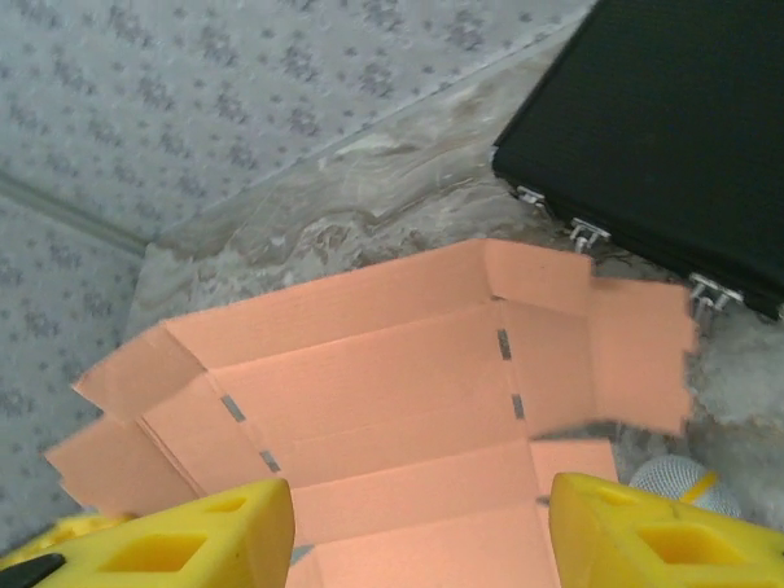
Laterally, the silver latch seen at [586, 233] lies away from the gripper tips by 5 in right.
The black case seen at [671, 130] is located 12 in from the end effector's fingertips.
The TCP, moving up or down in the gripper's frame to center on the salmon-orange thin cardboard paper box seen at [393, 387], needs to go 3 in down.
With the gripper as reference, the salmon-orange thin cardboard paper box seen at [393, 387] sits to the left.
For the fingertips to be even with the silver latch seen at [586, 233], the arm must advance 11 in.
